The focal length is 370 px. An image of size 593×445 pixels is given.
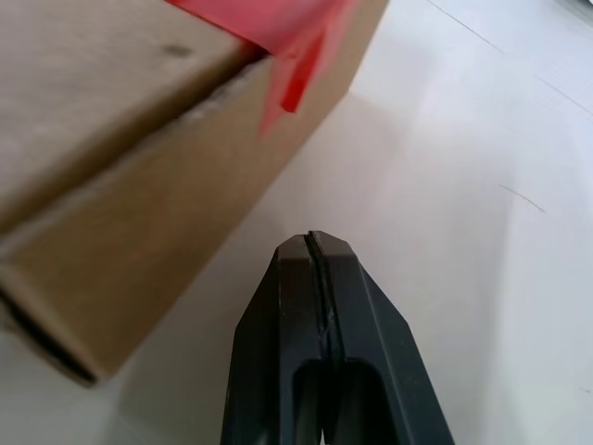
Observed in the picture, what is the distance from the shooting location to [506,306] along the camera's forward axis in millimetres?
123

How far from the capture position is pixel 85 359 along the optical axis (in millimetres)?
69

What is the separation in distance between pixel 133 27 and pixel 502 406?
0.427 feet

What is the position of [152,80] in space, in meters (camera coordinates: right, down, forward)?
(-0.022, -0.023, 0.059)

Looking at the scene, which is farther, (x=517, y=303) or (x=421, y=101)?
(x=421, y=101)

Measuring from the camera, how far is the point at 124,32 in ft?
0.21

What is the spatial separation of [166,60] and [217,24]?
14 mm

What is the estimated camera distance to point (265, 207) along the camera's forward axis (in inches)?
4.42

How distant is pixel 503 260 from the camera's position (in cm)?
13.6

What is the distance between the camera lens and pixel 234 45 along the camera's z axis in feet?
0.22

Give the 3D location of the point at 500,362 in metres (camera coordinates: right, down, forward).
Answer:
(0.065, 0.043, 0.110)

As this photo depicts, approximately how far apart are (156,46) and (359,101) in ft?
0.38

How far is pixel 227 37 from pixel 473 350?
11.0cm

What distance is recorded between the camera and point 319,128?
0.14 meters

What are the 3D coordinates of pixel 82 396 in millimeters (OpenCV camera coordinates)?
(-44, 37, 77)

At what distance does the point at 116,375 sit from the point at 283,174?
0.08m

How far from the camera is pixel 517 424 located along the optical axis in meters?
0.10

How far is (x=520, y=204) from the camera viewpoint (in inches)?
6.18
